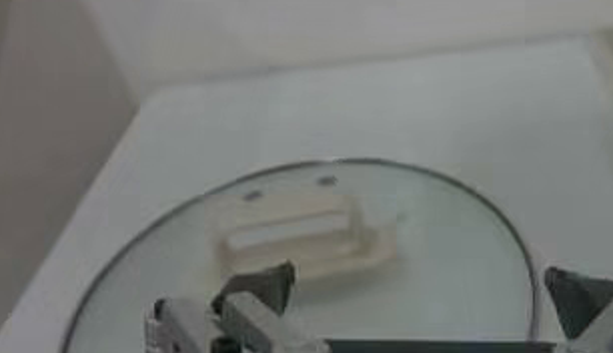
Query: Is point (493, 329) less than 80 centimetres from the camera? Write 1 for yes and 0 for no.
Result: 1
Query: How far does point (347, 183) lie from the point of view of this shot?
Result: Estimated at 49.5 centimetres.
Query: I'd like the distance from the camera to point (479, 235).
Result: Looks like 42.3 centimetres.
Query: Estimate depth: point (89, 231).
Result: The depth is 51.8 centimetres.
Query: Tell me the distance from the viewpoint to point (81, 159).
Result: About 78.0 centimetres from the camera.
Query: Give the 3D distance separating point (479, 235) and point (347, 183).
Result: Somewhere around 11.4 centimetres.
